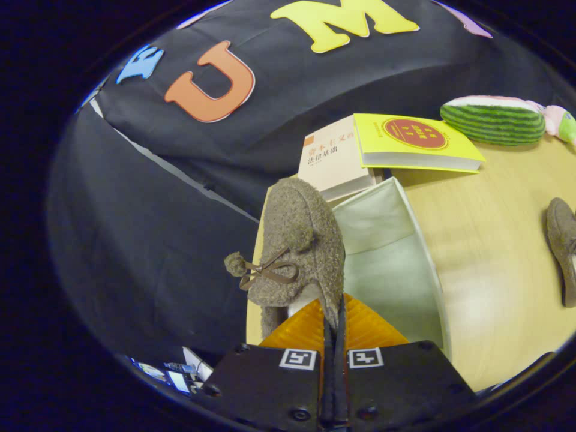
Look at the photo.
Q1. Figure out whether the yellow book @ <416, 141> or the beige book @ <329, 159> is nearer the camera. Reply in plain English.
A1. The beige book @ <329, 159> and the yellow book @ <416, 141> differ in depth, and the closer of them is the yellow book.

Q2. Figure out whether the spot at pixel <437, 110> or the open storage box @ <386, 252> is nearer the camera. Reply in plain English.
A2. The open storage box @ <386, 252> and the spot at pixel <437, 110> differ in depth, and the closer of them is the open storage box @ <386, 252>.

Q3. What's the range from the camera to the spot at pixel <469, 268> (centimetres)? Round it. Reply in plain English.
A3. The spot at pixel <469, 268> appears at a camera distance of 19 centimetres.

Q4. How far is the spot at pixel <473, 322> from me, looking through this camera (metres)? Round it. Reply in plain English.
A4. The range from the camera to the spot at pixel <473, 322> is 0.13 metres.

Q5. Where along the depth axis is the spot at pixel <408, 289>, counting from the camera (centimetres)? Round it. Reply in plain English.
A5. Along the camera's viewing axis, the spot at pixel <408, 289> is 25 centimetres out.

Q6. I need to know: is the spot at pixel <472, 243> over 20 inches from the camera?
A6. no

